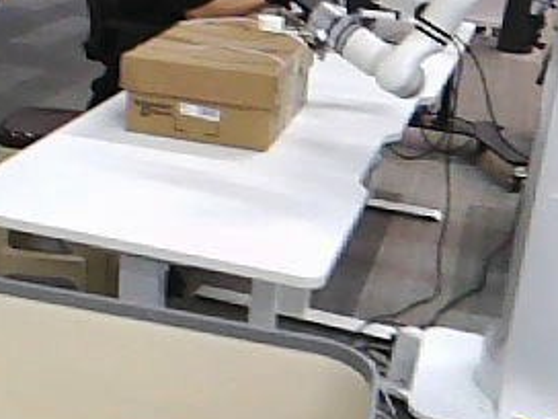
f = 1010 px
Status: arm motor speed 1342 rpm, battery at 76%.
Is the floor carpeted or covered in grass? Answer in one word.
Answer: Carpeted
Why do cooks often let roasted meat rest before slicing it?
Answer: To keep the juices in
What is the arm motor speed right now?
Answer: The arm motor speed is 1342 rpm.
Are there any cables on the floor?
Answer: Yes, there are dark cables on the floor.
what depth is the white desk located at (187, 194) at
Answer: 1.61 metres
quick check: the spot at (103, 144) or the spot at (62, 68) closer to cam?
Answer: the spot at (103, 144)
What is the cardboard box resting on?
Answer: On the white desk
